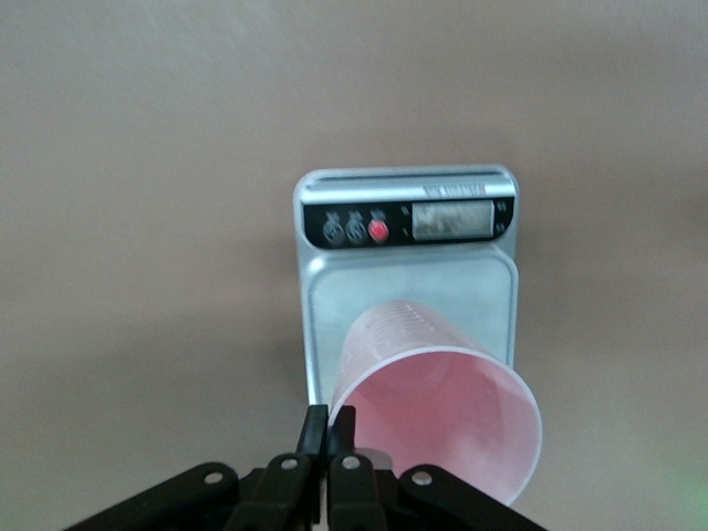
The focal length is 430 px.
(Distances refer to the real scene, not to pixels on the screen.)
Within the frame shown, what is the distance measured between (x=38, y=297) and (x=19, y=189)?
0.073 m

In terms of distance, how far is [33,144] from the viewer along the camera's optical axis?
26.2cm

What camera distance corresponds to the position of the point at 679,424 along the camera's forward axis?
1.276 ft

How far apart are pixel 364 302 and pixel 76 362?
0.214 m

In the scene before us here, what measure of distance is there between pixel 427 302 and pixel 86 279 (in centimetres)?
23.3

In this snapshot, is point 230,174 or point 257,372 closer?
point 230,174

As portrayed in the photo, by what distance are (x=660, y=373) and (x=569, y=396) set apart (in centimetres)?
8.4

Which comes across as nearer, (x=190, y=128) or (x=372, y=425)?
(x=372, y=425)

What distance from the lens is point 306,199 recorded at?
0.272m

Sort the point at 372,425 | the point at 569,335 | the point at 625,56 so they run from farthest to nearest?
the point at 569,335 → the point at 625,56 → the point at 372,425

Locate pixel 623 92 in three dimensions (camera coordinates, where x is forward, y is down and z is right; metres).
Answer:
(0.291, -0.122, 0.182)

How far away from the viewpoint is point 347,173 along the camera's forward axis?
284mm

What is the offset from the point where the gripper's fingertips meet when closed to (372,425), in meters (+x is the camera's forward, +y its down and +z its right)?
(0.052, 0.016, 0.018)

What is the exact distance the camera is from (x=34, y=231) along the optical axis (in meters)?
0.277

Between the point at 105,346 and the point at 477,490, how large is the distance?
292mm

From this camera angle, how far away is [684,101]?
11.69 inches

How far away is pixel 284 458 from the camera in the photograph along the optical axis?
11.9cm

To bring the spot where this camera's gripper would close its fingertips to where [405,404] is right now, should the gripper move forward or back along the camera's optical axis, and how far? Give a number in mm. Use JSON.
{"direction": "forward", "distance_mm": 70}

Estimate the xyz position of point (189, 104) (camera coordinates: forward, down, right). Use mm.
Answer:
(264, -103, -104)

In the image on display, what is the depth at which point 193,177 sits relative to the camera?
0.278 metres

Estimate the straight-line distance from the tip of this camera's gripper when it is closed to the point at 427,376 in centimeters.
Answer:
9.1

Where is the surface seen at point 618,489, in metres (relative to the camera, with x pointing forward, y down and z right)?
(0.407, 0.210, 0.250)

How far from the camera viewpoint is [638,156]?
1.003 ft

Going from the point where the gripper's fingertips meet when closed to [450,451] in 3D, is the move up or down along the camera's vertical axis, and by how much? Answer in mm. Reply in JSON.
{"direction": "down", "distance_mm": 20}

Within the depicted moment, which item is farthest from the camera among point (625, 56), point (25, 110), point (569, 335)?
point (569, 335)

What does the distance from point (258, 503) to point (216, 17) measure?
26.3cm

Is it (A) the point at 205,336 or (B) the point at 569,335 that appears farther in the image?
(B) the point at 569,335
